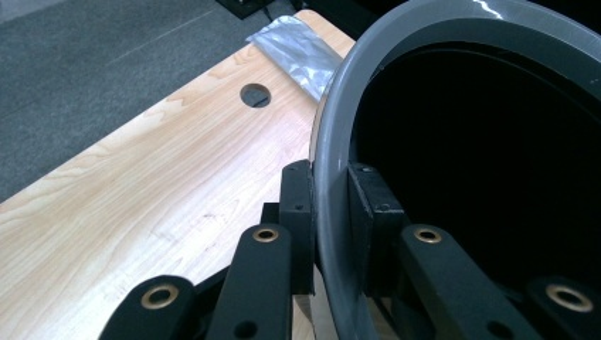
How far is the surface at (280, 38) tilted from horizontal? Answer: 13 degrees
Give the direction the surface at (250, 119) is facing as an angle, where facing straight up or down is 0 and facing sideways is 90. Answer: 0 degrees
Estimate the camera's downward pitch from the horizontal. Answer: 60 degrees
